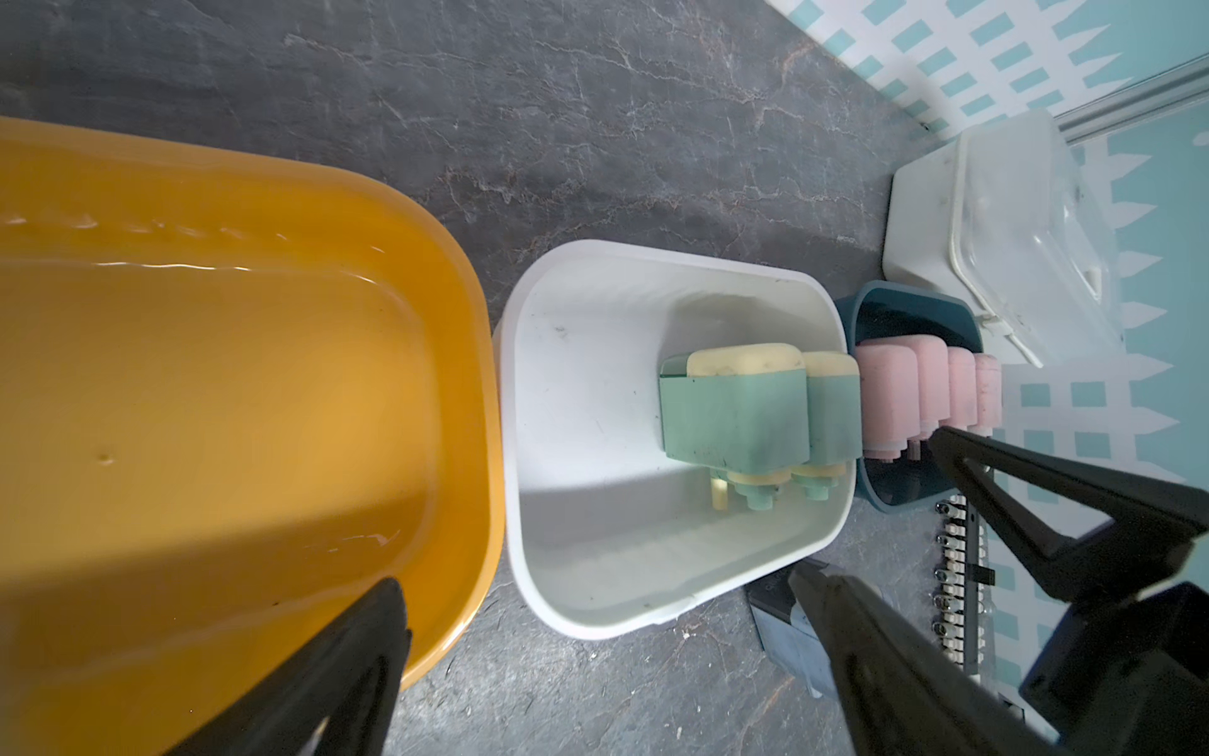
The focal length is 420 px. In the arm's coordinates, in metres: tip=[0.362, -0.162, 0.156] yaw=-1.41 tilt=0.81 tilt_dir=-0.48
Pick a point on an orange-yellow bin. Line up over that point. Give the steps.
Orange-yellow bin: at (230, 367)
Spot straight below the gripper: (502, 537)
Offset right in the image ~ -0.094 m
Offset up in the image ~ 0.060 m
Image right, in the arm's axes = (cos(yaw), sin(yaw)) = (cos(-1.41), sin(-1.41)) = (0.160, -0.987)
Image up, in the arm's axes = (-sin(yaw), cos(yaw)) = (0.987, 0.160)
Move = offset right * image right + offset up * image up = -0.094 * (0.160, -0.987) + 0.060 * (0.987, 0.160) = (0.044, 0.102) m
Target = tip + move = (0.362, -0.162) + (0.044, 0.102) = (0.406, -0.060) m
Length of the move = sqrt(0.044**2 + 0.102**2) = 0.111 m
Lined up before the move (within 0.02 m)? 0.111 >= 0.02, so no
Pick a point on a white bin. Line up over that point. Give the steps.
White bin: at (576, 367)
Spot straight below the gripper: (502, 537)
Offset right in the image ~ 0.061 m
Offset up in the image ~ 0.072 m
Image right, in the arm's axes = (cos(yaw), sin(yaw)) = (cos(-1.41), sin(-1.41)) = (0.160, -0.987)
Image up, in the arm's axes = (-sin(yaw), cos(yaw)) = (0.987, 0.160)
Move = offset right * image right + offset up * image up = 0.061 * (0.160, -0.987) + 0.072 * (0.987, 0.160) = (0.081, -0.049) m
Target = tip + move = (0.362, -0.162) + (0.081, -0.049) = (0.443, -0.211) m
Length of the move = sqrt(0.081**2 + (-0.049)**2) = 0.095 m
Lined up before the move (within 0.02 m)? 0.095 >= 0.02, so no
